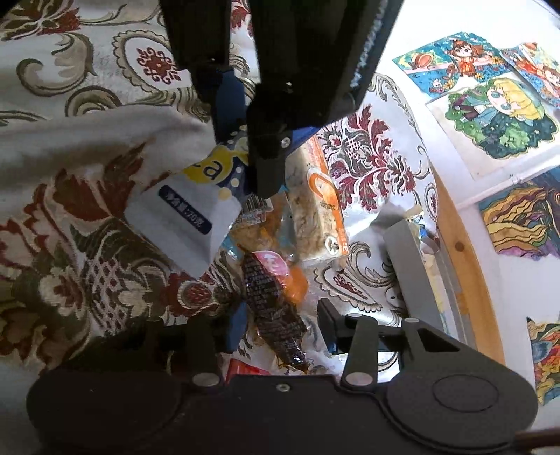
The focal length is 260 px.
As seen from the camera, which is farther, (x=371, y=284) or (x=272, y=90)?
(x=371, y=284)

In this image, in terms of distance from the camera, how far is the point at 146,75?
0.140 metres

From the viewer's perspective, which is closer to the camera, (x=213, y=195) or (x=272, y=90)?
(x=272, y=90)

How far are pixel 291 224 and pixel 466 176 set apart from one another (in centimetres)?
54.3

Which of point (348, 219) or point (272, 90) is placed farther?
point (348, 219)

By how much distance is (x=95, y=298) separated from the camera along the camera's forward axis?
8.0cm

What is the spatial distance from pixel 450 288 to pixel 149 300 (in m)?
0.513

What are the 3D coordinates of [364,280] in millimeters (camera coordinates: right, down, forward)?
(92, 44, 283)

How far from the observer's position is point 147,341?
69 millimetres

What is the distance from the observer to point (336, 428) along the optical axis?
4.1cm

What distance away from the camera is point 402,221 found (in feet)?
0.952

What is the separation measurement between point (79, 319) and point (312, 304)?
5.93 inches

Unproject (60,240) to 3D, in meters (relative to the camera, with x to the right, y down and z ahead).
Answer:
(-0.077, 0.000, 0.067)

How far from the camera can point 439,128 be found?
21.97 inches

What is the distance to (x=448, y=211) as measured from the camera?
46.4 centimetres

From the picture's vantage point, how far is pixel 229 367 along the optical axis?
0.422 ft

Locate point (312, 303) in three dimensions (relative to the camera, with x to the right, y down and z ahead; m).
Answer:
(0.021, 0.045, 0.185)

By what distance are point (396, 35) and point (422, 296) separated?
3.158ft

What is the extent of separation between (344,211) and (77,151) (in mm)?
270

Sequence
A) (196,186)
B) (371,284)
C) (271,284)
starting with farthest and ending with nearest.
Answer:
(371,284), (271,284), (196,186)

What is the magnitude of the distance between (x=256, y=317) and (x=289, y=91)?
0.401 feet

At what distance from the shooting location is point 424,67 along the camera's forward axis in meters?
0.603

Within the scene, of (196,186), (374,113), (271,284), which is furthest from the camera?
(374,113)
